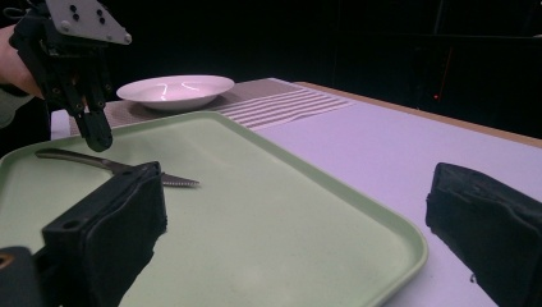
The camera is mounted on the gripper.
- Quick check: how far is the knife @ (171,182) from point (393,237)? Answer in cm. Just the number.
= 20.2
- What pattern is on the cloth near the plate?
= Stripes
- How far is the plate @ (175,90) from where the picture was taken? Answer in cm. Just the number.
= 58.5
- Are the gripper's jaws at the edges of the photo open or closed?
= They are open
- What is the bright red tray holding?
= The tray is actually pale green, and a utensil with a serrated end is lying on it.
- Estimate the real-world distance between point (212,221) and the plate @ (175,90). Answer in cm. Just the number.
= 43.5
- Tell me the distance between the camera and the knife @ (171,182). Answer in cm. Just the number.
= 27.2
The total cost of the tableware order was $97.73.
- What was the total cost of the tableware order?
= The tableware order cost $97.73 in total.
